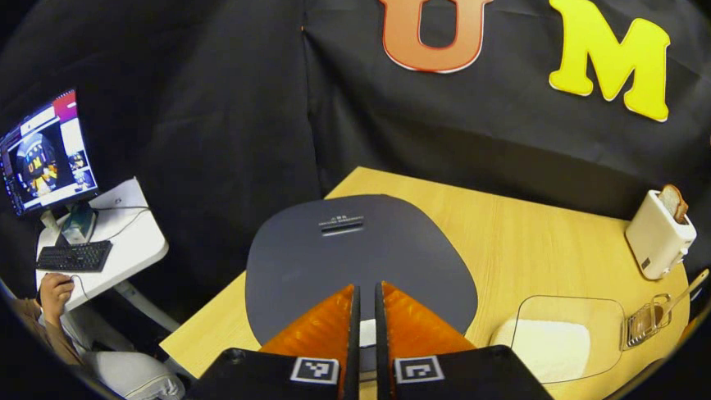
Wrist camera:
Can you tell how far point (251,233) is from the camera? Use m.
0.959 m
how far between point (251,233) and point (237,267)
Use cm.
22.1 cm
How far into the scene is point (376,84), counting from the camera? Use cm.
62.9 cm
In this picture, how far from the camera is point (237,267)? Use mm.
1016 mm
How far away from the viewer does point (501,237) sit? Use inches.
18.6 in
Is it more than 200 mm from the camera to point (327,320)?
no
